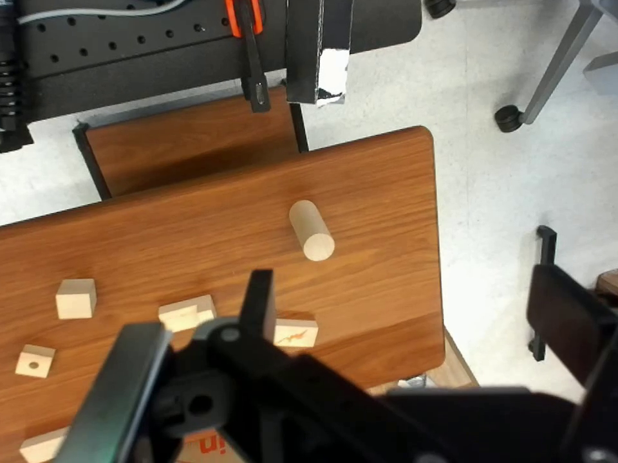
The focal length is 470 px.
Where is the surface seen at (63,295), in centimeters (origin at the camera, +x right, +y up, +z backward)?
(-23.6, -6.2, -46.3)

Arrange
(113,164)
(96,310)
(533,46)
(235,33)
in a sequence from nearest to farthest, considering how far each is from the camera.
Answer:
(235,33) < (96,310) < (113,164) < (533,46)

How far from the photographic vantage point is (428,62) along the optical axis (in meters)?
1.224

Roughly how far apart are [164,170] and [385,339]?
509 mm

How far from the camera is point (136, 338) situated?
109 millimetres

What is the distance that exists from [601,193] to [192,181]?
150.5 centimetres

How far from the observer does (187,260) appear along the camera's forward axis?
1.647ft

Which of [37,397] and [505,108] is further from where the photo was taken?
[505,108]

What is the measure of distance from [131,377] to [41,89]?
397 mm

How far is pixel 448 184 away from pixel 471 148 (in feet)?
0.402

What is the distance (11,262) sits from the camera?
469mm

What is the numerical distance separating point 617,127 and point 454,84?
578mm

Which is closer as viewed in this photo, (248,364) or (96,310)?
(248,364)

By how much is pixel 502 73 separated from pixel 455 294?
0.728 meters

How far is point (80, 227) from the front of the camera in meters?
0.465

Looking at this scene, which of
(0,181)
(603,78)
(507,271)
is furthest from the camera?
(507,271)

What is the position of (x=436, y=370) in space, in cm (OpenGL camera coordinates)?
(18.1, -19.7, -66.0)

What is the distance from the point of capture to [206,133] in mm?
843

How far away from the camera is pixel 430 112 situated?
4.228 ft

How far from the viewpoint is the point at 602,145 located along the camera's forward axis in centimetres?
143.7

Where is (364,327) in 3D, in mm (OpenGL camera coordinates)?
(70, -120, -586)

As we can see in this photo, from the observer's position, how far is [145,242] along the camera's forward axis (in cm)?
48.4

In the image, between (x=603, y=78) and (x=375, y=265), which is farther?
(x=603, y=78)
